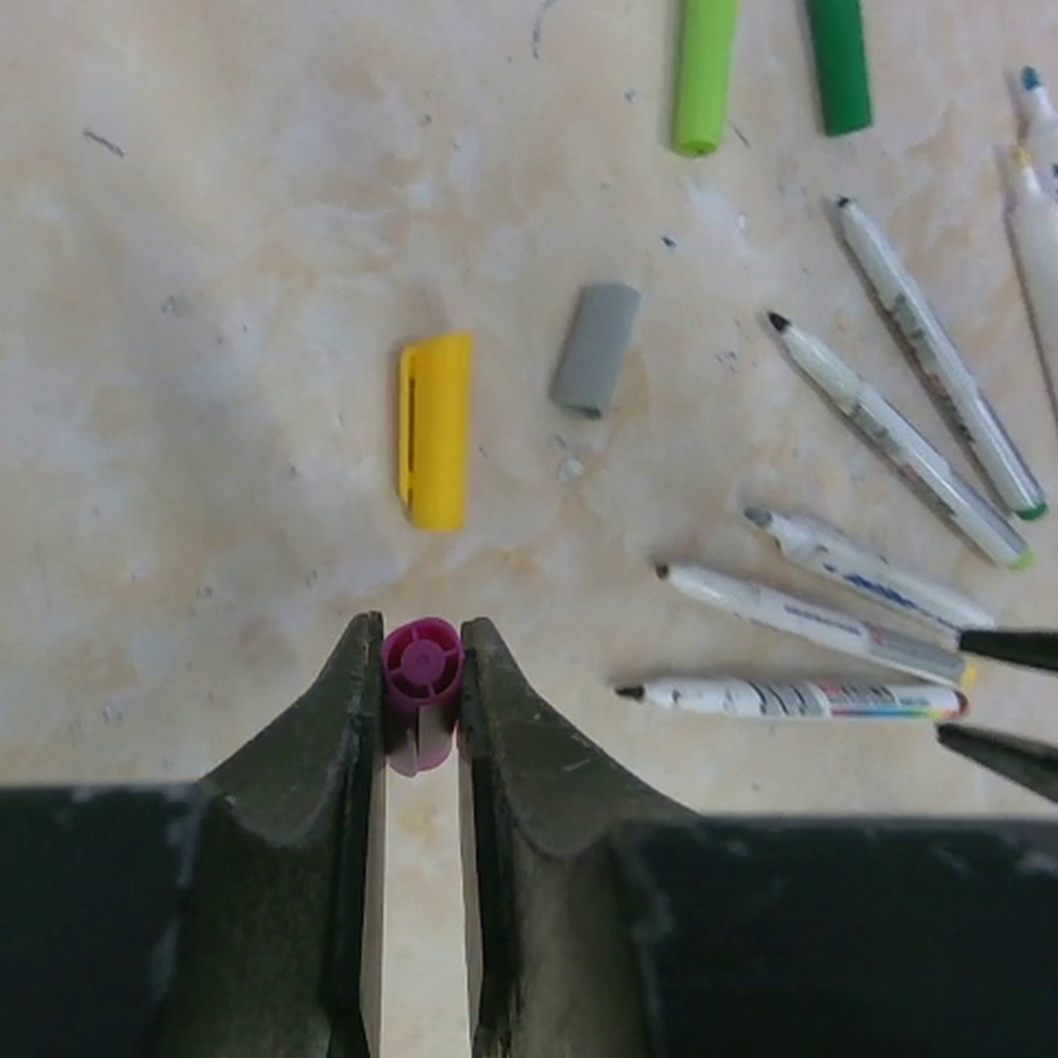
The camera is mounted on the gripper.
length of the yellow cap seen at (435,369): 4.0 cm
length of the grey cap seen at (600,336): 3.2 cm
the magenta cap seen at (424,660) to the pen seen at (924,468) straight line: 19.3 cm
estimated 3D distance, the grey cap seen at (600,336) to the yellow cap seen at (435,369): 4.4 cm
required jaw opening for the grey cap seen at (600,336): 1.3 cm
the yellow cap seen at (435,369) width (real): 1.4 cm
